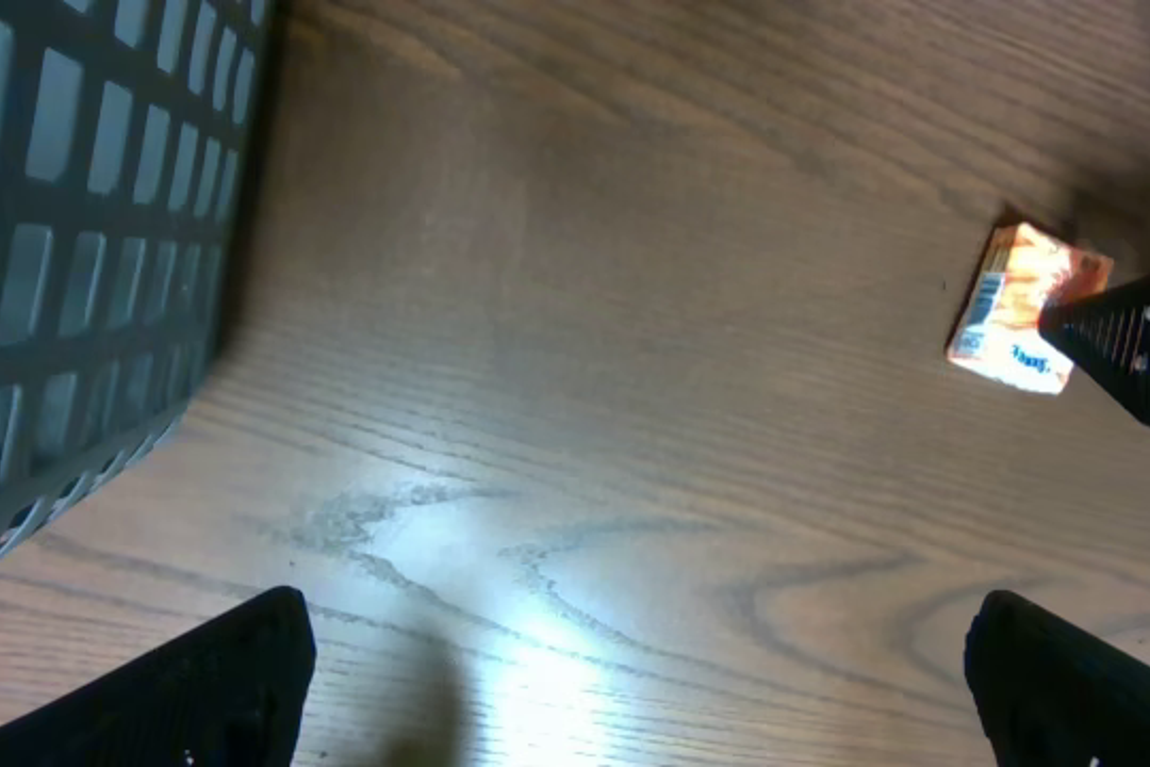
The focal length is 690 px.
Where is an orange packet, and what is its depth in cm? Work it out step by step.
Location: (1036, 269)
Endpoints: (1000, 382), (1057, 242)
Size in pixels = sqrt((1057 - 1000)**2 + (382 - 242)**2) = 151 px
Actual size ~ 7.3 cm
Depth = focal length * actual size / size in pixels = 690 * 7.3 / 151 = 33.4 cm
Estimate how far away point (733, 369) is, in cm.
34.4
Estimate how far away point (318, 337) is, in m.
0.31
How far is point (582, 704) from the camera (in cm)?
35.2
